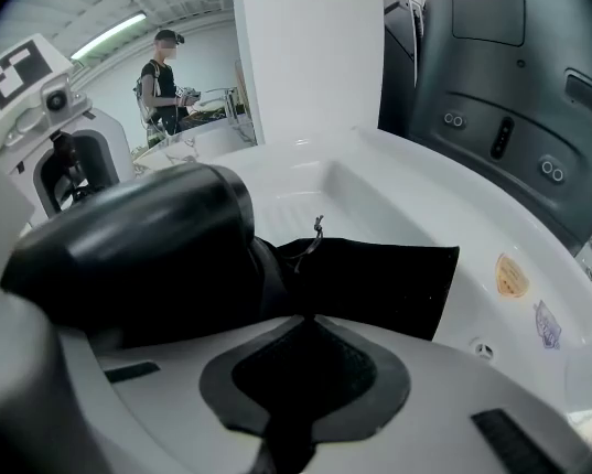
Query: Camera distance of the surface at [277, 120] in mm? A rough figure will do.
Result: 240 millimeters
Query: How far is the surface at [308, 105] from where the picture was taken in mm? A rough figure will do.
Result: 234 millimeters
Query: Would you say the surface at [399, 182] or the surface at [287, 139] is farther from the camera?
Result: the surface at [287, 139]
Query: quick q: the surface at [292, 213] farther from cam than the surface at [203, 119]? True or false?
Result: false
